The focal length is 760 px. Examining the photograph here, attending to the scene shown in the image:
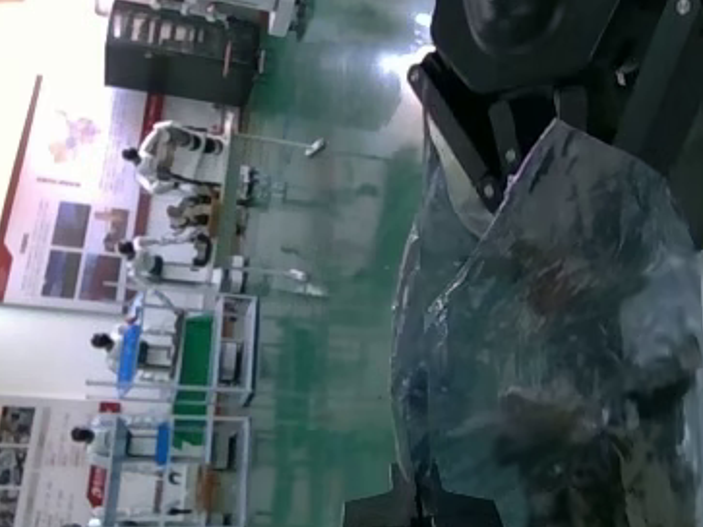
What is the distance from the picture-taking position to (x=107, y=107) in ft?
24.976

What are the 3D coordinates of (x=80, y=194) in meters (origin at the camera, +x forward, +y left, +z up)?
(7.368, 2.592, 0.668)

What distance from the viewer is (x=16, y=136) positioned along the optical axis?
7448mm

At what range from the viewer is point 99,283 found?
717.8 centimetres

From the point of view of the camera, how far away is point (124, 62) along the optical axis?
7.327m

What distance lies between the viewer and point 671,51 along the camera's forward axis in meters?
0.194

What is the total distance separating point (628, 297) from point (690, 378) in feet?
0.080

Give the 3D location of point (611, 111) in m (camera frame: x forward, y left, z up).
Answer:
(0.211, -0.074, 0.043)

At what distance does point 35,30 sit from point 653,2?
851.5 cm

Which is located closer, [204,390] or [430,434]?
[430,434]

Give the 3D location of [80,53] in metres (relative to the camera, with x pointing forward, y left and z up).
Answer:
(7.720, 2.759, 2.147)

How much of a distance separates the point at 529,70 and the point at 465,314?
0.087 meters

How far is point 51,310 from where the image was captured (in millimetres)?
7096

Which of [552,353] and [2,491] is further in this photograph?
[2,491]

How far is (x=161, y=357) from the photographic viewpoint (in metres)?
6.323

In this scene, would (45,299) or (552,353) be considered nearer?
(552,353)

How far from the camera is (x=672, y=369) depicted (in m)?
0.175

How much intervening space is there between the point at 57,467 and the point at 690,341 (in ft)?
23.580

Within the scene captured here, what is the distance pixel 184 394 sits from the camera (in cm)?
594.8

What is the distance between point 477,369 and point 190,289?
21.120 feet

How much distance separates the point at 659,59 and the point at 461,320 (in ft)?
0.305
